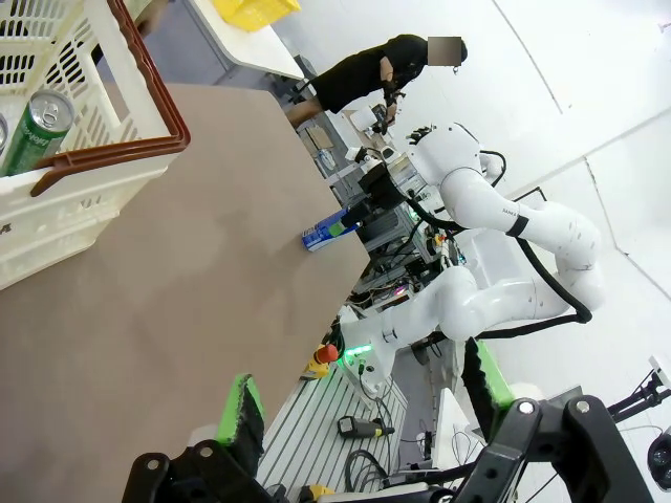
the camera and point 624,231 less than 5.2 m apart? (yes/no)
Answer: Yes.
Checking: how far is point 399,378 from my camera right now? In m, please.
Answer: About 3.184 m.
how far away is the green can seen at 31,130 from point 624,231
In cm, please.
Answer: About 473.5 cm.
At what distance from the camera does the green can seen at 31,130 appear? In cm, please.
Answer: About 23.6 cm.
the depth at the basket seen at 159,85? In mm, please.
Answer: About 292 mm.
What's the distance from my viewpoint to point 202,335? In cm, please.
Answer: About 48.8 cm.
